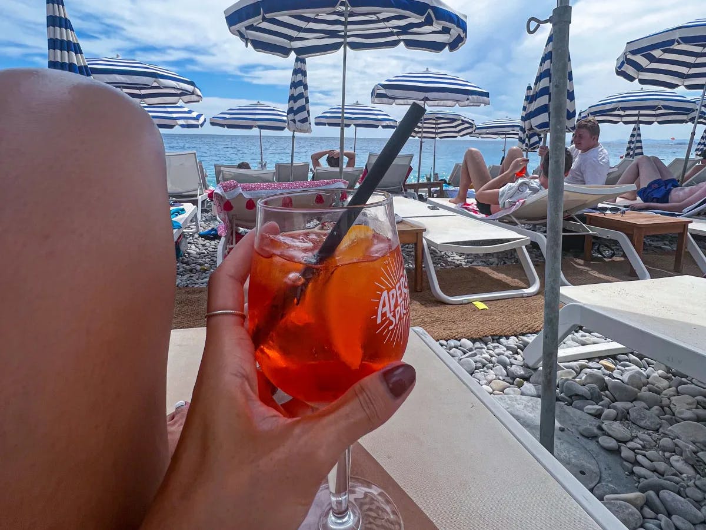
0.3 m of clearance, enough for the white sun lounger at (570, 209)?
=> no
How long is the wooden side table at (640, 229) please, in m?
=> roughly 0.70 m
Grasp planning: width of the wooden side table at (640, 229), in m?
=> roughly 0.44 m
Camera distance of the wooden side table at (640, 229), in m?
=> roughly 3.51 m
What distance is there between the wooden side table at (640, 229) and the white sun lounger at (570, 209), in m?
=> roughly 0.49 m
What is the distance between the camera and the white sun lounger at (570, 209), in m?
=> roughly 3.78 m
